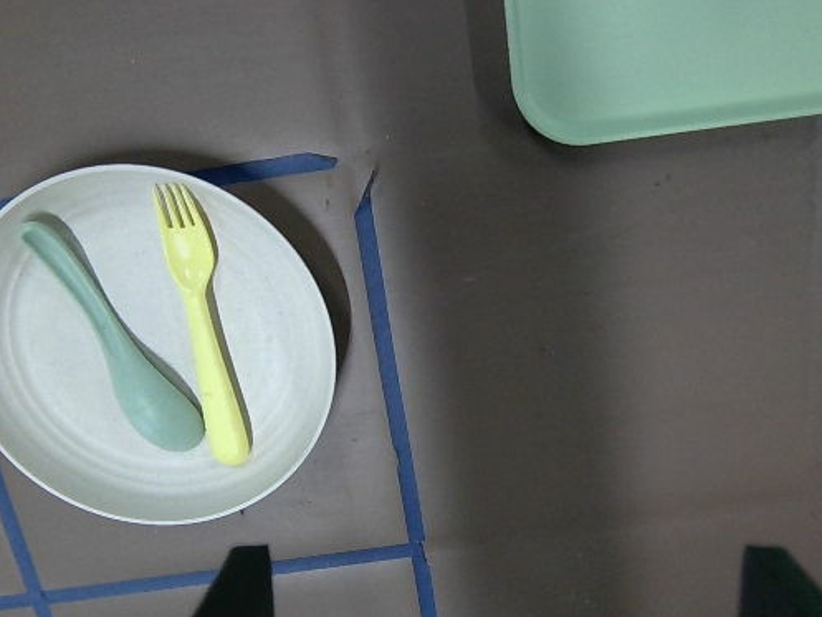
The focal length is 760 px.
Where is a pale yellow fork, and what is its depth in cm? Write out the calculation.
Pixel: (202, 321)
Opposite edges: (177, 184), (233, 464)
Apparent span = √((233 - 177)² + (464 - 184)²) = 286 px
Real span ≈ 16.1 cm
Depth = focal length · real span / apparent span = 760 · 16.1 / 286 = 42.8 cm
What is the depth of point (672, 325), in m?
0.432
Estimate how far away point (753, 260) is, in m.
0.421
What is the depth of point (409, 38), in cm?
38.7
